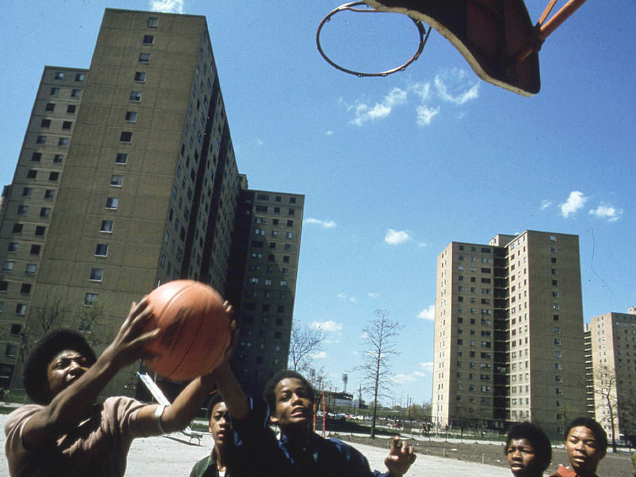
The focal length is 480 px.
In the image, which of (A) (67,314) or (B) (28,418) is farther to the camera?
(A) (67,314)

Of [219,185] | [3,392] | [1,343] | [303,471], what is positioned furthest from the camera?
[219,185]

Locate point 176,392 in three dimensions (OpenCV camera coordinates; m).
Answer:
(-12.75, 13.85, 43.16)

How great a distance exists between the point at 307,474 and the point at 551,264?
8143 cm

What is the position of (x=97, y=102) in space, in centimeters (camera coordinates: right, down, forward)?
(-2058, -1268, 4488)

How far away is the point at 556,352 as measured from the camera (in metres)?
71.7

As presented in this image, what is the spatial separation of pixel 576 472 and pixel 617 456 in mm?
45530

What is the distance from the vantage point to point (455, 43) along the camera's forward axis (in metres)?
4.18

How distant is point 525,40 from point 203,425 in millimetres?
29409

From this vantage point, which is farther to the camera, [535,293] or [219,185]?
[535,293]

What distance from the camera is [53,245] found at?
40.6 meters

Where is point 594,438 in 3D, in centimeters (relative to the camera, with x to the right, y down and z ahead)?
(222, 161, 382)

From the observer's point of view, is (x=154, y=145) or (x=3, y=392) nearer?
(x=3, y=392)

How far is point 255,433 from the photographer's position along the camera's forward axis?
291 centimetres

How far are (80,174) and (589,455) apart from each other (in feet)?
151

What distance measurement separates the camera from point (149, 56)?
46835mm

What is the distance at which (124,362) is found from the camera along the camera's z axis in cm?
184

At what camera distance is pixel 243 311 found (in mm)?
72870

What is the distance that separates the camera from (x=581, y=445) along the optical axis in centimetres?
382

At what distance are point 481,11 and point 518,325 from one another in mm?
82531

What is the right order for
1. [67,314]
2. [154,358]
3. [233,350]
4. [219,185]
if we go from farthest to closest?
1. [219,185]
2. [67,314]
3. [233,350]
4. [154,358]

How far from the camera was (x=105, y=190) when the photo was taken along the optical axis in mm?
42449

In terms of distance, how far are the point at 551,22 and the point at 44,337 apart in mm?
4779
